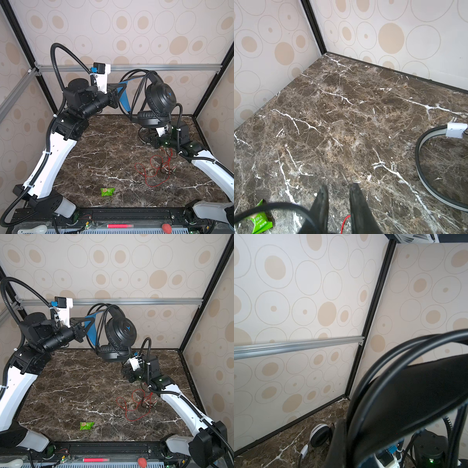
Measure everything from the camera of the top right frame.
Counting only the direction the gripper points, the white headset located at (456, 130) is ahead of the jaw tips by 18.8 cm.
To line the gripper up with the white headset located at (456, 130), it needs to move 27.0 cm to the right.
